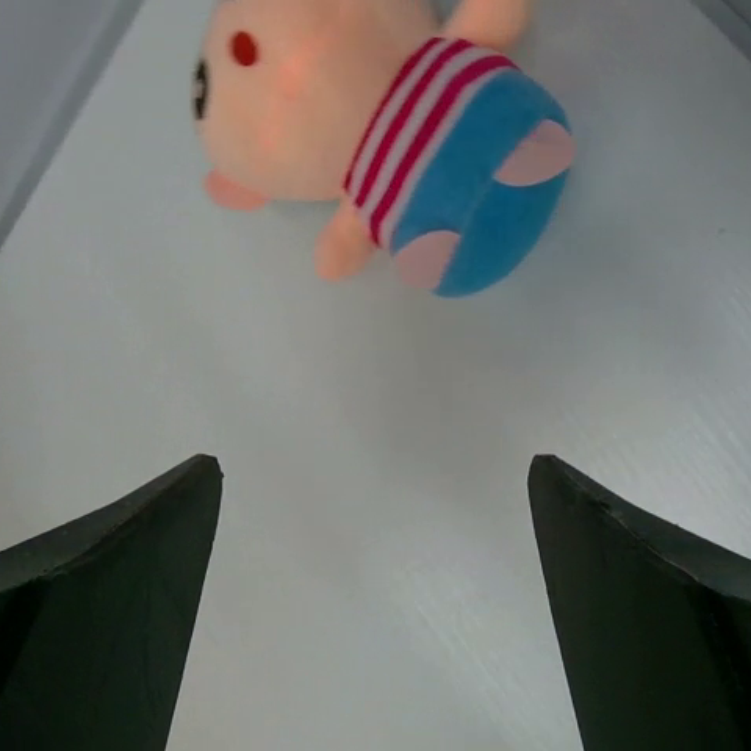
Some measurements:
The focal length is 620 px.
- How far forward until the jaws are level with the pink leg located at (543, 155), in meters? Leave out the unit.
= 0.109
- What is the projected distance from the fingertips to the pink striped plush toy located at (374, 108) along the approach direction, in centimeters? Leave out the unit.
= 13.0
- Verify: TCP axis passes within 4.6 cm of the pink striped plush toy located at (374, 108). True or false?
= true
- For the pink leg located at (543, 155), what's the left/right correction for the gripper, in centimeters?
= right: 5.6
